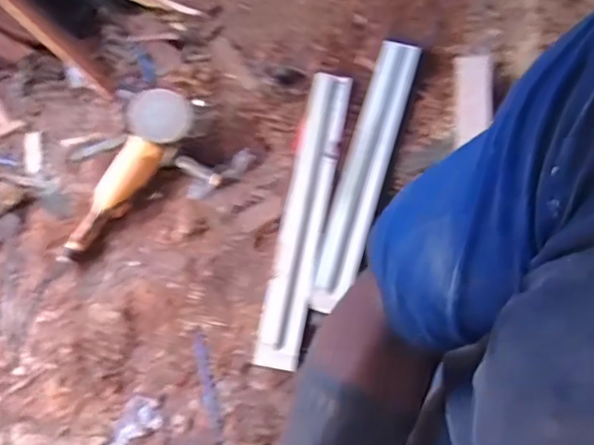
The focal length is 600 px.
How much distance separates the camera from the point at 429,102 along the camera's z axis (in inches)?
67.63

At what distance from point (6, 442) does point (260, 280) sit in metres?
0.690

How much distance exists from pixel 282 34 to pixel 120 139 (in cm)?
59.8

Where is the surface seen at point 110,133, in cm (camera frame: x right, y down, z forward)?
(-51.1, -24.5, 169.1)

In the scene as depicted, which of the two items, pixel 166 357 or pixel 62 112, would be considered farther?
pixel 62 112

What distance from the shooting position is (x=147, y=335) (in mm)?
1489

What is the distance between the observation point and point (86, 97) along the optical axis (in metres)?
1.752

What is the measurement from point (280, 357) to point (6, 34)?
1.212 metres

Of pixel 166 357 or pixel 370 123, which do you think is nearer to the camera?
pixel 166 357

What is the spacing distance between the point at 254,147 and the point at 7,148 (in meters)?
0.678

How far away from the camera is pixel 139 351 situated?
1.481 m

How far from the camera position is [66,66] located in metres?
1.786

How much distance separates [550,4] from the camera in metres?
2.008

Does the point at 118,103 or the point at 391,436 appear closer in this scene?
the point at 391,436

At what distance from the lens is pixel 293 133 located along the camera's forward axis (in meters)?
1.698

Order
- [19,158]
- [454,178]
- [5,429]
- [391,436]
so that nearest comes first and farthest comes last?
[454,178], [391,436], [5,429], [19,158]

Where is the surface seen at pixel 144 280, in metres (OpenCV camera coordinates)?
(-0.378, 0.144, 1.527)

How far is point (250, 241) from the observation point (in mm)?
1576

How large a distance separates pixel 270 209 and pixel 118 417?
62.1cm

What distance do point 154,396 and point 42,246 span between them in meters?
0.500

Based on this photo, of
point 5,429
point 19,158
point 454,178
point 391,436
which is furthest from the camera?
point 19,158

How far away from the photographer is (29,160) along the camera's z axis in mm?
1669

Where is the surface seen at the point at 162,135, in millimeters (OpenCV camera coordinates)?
(-382, -248, 1743)
